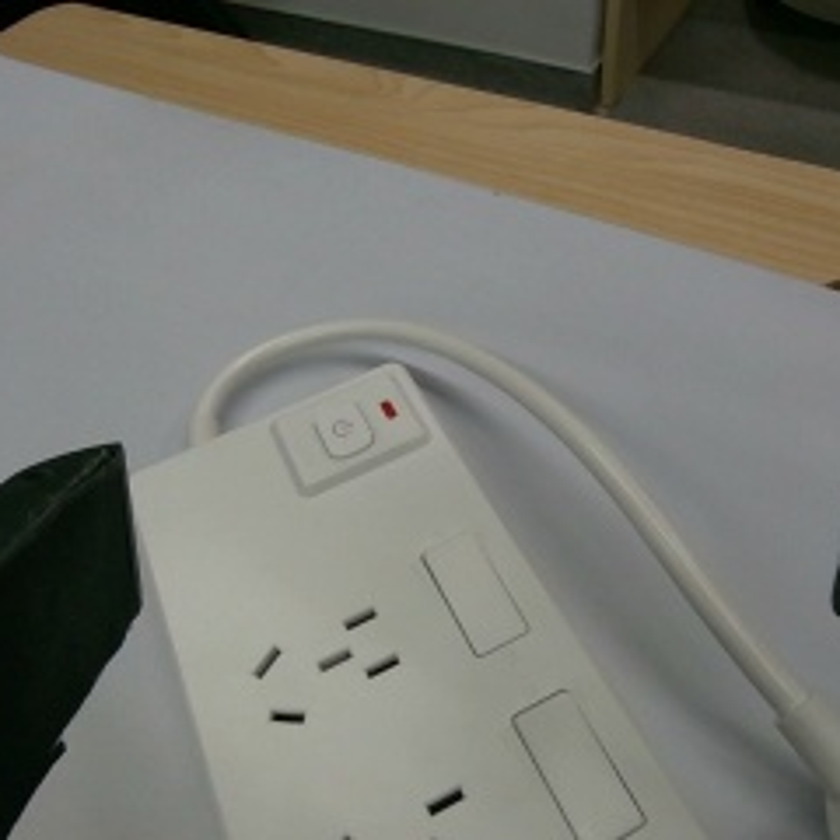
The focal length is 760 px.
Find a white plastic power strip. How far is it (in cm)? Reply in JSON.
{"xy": [411, 715], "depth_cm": 16.3}
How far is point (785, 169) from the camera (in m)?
0.333
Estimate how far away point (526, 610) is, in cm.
17.4
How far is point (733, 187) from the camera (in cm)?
32.9
